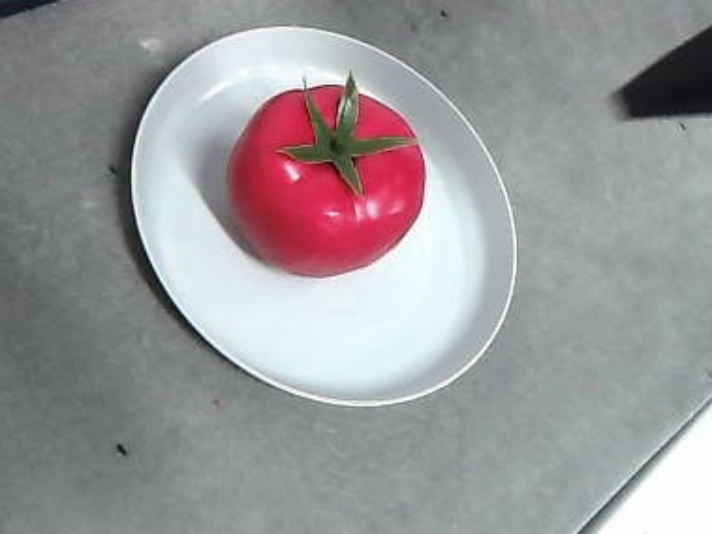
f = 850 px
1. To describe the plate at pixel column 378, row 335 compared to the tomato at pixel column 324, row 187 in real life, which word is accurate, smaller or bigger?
Bigger
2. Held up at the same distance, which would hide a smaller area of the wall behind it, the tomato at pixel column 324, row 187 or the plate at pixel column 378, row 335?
The tomato
